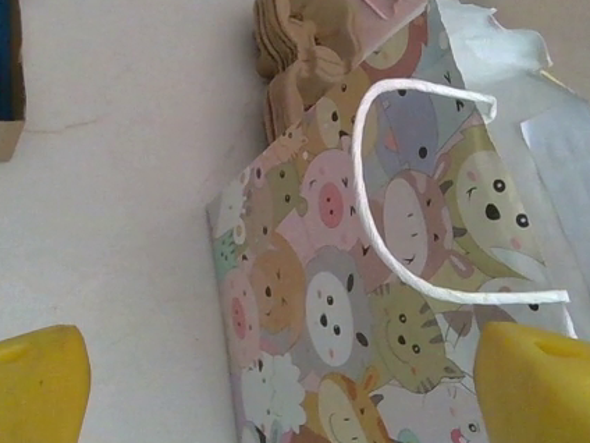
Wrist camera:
Operator: Tell me how far the end effector's fingertips are from the printed bag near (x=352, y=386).
Robot: 21.6 cm
